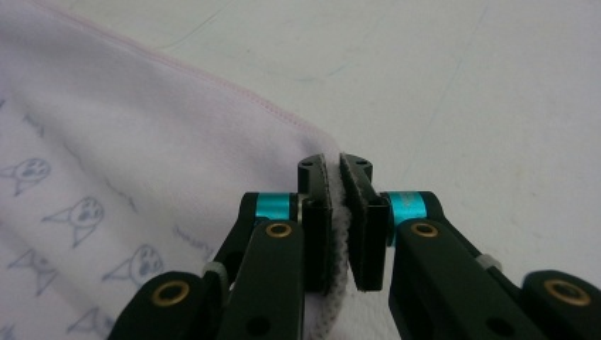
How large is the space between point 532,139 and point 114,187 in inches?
9.61

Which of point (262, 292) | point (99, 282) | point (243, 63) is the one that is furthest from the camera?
point (243, 63)

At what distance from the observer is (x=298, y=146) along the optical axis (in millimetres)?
161

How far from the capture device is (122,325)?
48 mm

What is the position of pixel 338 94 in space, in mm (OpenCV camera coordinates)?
(26, -52, 211)

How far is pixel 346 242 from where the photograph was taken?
0.089 m

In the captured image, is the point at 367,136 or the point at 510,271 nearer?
the point at 510,271

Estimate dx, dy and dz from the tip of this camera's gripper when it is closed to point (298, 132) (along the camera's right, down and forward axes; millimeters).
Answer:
(-10, -26, 52)

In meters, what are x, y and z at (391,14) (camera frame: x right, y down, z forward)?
(0.077, -0.130, 0.258)

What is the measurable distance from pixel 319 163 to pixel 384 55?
0.531 ft

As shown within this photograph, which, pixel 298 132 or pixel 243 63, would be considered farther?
pixel 243 63

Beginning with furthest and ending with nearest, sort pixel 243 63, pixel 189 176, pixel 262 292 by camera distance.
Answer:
pixel 243 63 > pixel 189 176 > pixel 262 292

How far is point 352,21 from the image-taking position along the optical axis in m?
0.256

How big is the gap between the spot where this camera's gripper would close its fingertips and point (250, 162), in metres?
0.066

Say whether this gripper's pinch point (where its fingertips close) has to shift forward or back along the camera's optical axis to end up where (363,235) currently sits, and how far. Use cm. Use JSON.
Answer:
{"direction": "back", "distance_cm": 3.4}

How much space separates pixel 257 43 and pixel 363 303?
0.674 ft

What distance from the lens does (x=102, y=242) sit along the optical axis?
0.511 ft

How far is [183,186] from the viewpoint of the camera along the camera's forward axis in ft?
0.541

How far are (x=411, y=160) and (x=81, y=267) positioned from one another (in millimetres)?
180

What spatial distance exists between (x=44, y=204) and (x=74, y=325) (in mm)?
81

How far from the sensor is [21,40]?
0.215 m

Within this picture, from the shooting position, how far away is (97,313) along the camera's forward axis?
5.04 inches

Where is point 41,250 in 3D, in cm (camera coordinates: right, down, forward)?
(-13.1, 4.1, 15.5)

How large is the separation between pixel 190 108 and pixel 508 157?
18.7cm

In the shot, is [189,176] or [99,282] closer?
[99,282]

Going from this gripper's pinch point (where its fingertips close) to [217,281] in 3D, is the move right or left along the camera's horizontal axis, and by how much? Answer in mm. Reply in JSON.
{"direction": "left", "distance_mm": 25}

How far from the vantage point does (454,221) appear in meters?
0.158
